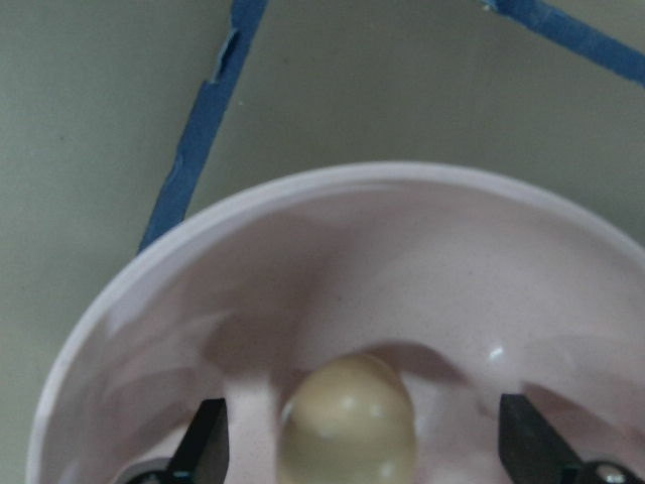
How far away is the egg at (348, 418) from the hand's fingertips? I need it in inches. 0.7in
